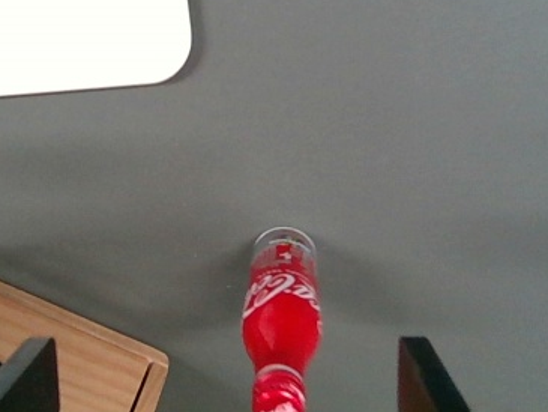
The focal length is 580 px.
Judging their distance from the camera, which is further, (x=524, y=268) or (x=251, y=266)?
(x=524, y=268)

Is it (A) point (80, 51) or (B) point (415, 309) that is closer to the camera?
(A) point (80, 51)

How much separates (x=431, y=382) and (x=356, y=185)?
35.3 centimetres

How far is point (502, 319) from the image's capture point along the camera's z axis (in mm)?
507

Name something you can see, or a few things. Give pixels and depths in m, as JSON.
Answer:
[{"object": "bottle", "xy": [281, 325], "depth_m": 0.359}]

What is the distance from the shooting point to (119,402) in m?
0.44

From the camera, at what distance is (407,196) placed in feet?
1.54

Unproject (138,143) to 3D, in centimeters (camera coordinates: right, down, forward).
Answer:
(-10.7, -5.0, 45.5)

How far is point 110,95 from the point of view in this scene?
0.44m

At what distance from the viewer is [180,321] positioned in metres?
0.51

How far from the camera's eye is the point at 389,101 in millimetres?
441

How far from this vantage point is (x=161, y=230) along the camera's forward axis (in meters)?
0.48

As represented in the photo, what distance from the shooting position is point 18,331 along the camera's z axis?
0.45 meters

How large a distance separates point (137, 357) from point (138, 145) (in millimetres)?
178

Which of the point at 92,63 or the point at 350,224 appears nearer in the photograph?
the point at 92,63

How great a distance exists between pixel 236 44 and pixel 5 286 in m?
0.28

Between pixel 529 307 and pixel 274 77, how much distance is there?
290 mm

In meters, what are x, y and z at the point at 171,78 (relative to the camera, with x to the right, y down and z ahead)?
(-0.079, -0.098, 0.436)
